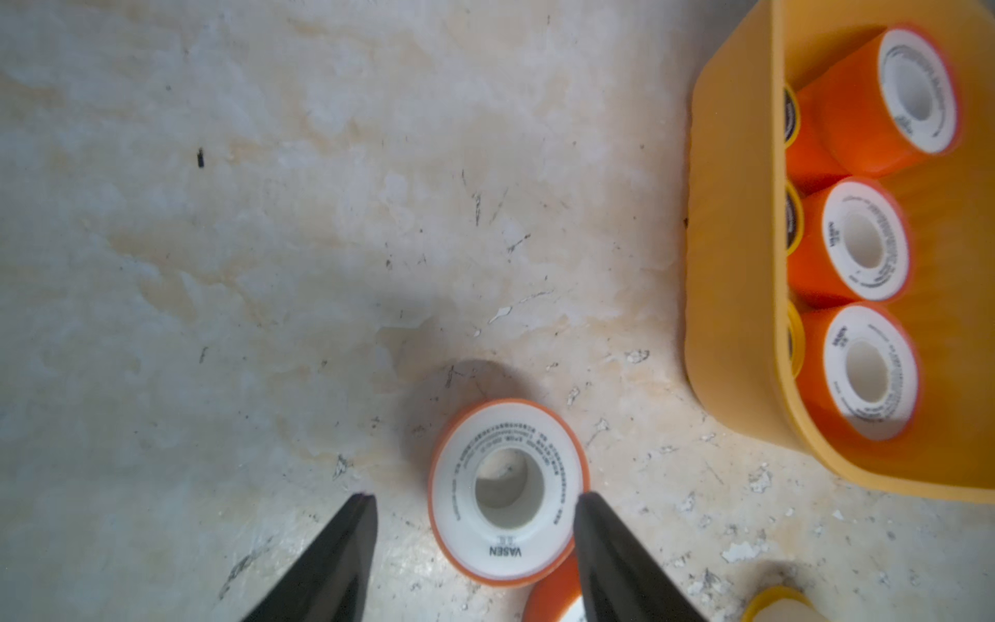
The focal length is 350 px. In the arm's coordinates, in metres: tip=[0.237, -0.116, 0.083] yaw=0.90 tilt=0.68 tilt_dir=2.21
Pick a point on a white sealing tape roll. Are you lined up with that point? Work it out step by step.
White sealing tape roll: at (509, 478)
Spot straight below the gripper: (458, 463)
Error right in the image: about 0.029 m
Error up in the image: about -0.013 m
Image right, in the arm's axes = (cos(yaw), sin(yaw)) = (cos(0.90), sin(0.90)) = (0.622, 0.783)
Image up, in the arm's axes = (-sin(yaw), cos(yaw)) = (-0.783, 0.622)
Move = error right * image right + error up * image up = 0.029 * (0.622, 0.783) + (-0.013) * (-0.783, 0.622) = (0.028, 0.015) m
Target = tip + move = (0.237, -0.116) + (0.028, 0.015) = (0.265, -0.101) m
Length of the move = sqrt(0.028^2 + 0.015^2) = 0.032 m
Lined up (within 0.02 m)? 0.032 >= 0.02, so no
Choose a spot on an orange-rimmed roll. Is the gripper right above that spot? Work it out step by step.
Orange-rimmed roll: at (851, 257)
Spot straight below the gripper: (458, 463)
Error right in the image: about 0.234 m
Error up in the image: about 0.098 m
Image right, in the arm's axes = (cos(yaw), sin(yaw)) = (cos(0.90), sin(0.90)) = (0.622, 0.783)
Image up, in the arm's axes = (-sin(yaw), cos(yaw)) = (-0.783, 0.622)
Move = error right * image right + error up * image up = 0.234 * (0.622, 0.783) + 0.098 * (-0.783, 0.622) = (0.069, 0.244) m
Target = tip + move = (0.237, -0.116) + (0.069, 0.244) = (0.306, 0.128) m
Length of the move = sqrt(0.069^2 + 0.244^2) = 0.254 m
Lined up (within 0.02 m)? 0.254 >= 0.02, so no
